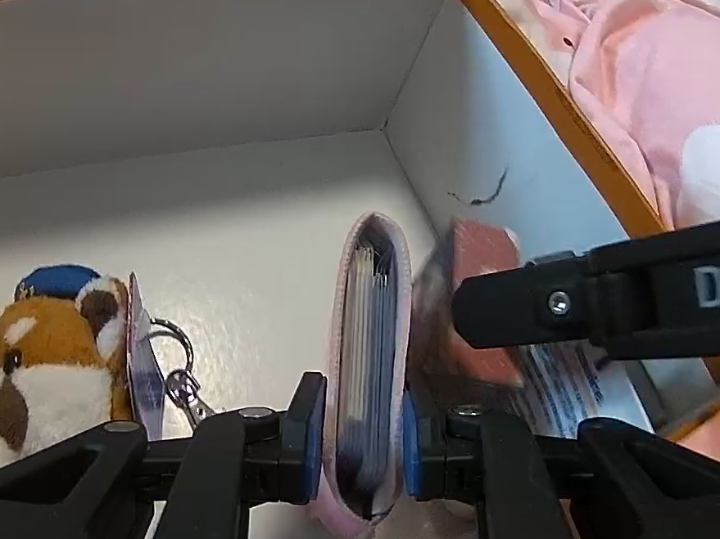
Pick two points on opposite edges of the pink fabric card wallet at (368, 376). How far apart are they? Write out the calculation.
Physical size ≈ 1.8 cm
Edges: (327, 373), (404, 380)
Apparent size = √((404 - 327)² + (380 - 373)²) = 77 px
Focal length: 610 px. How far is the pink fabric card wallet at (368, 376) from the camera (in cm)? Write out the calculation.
Depth = focal length · physical size / apparent size = 610 · 1.8 / 77 = 14.3 cm
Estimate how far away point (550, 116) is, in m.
0.233
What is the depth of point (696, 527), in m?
0.061
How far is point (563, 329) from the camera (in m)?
0.116
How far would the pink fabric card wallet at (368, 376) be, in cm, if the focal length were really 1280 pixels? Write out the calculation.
Depth = focal length · physical size / apparent size = 1280 · 1.8 / 77 = 29.9 cm
